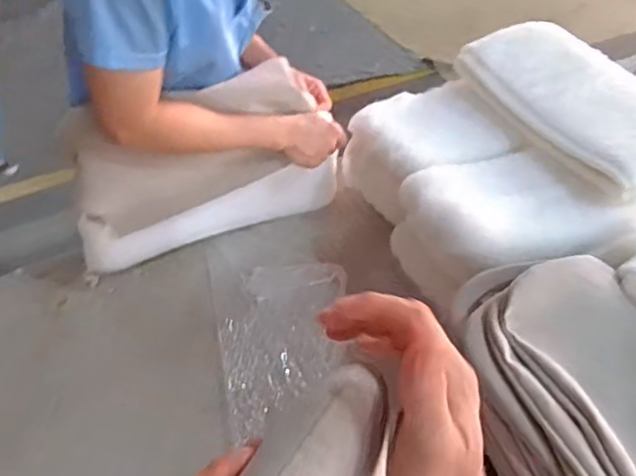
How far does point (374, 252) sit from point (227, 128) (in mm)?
357

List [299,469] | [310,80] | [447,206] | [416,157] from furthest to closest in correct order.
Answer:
[310,80], [416,157], [447,206], [299,469]

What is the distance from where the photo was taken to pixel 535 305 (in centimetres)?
71.2

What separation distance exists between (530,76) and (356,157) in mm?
339

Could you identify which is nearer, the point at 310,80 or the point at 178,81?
the point at 178,81

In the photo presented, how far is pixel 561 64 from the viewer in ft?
3.50

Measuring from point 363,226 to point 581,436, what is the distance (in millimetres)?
606

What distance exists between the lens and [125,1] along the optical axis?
707 mm

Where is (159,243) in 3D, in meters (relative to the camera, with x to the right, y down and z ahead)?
(-0.279, 0.009, 1.022)

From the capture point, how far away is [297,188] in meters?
1.10

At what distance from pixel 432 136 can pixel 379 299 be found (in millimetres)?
741

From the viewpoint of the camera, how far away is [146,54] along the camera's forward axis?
0.78 meters

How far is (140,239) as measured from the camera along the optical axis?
98.8cm

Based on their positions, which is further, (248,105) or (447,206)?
(248,105)

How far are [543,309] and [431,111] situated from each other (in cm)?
51.0

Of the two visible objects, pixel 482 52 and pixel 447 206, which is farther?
pixel 482 52

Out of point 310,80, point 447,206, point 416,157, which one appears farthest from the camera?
point 310,80

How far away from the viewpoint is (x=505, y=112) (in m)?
1.04

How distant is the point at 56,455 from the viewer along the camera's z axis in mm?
785

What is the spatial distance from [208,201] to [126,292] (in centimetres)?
21.4

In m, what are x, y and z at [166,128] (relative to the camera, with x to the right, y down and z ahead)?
(-0.226, -0.164, 0.869)

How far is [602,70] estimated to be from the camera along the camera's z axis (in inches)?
41.06

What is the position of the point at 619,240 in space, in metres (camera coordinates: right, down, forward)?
(0.456, 0.003, 0.896)
